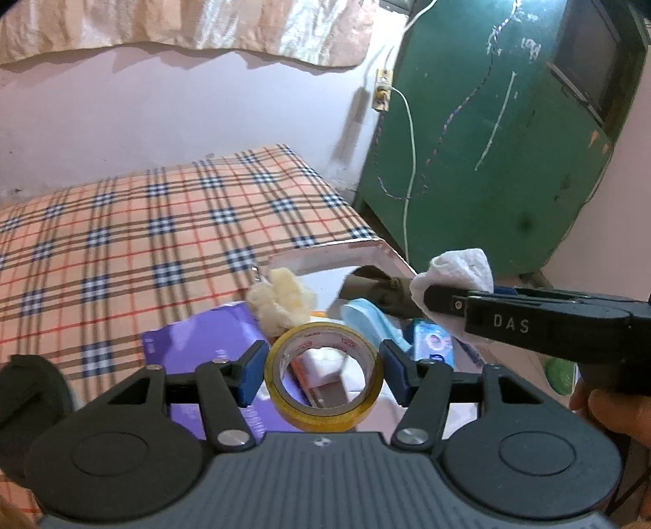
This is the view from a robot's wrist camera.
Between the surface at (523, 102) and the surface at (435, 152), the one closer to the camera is the surface at (523, 102).
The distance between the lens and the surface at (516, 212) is 80.0 cm.
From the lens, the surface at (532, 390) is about 7.0 cm away.
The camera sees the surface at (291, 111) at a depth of 95.7 cm.
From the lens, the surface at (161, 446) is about 5.2 cm away.
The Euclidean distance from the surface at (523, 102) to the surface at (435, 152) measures 34.8 cm.
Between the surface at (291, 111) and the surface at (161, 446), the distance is 110.5 cm.
